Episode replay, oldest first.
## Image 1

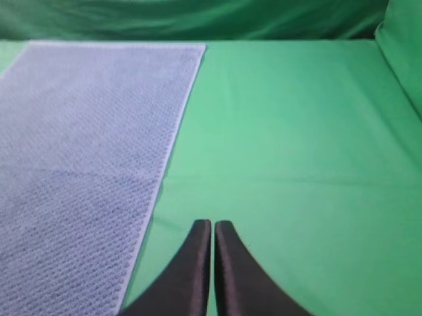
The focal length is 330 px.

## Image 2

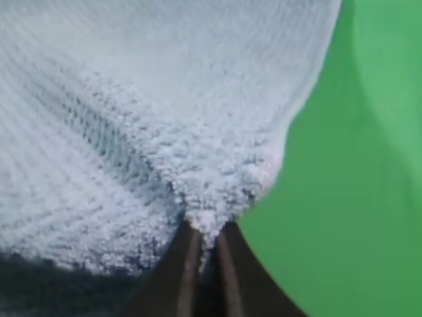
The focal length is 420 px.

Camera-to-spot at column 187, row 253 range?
approx. 9.9 cm
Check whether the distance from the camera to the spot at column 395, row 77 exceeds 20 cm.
yes
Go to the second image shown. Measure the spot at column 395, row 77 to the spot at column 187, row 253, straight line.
approx. 27.3 cm
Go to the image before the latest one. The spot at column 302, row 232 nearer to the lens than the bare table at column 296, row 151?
yes
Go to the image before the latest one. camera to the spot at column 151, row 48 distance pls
approx. 68.7 cm
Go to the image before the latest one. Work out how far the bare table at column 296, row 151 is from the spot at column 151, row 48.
approx. 39.3 cm
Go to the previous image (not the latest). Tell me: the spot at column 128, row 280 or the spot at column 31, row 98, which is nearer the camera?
the spot at column 128, row 280
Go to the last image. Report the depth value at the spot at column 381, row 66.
approx. 32.1 cm
